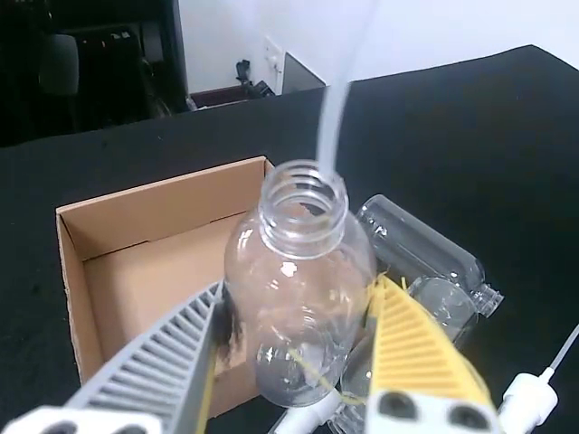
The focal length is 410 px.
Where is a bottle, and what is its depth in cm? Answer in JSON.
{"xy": [300, 262], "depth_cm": 10.4}
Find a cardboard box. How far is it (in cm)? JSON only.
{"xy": [141, 248], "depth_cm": 33.4}
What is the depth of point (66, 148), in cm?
44.1
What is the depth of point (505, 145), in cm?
47.3
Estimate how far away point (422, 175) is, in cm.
42.7
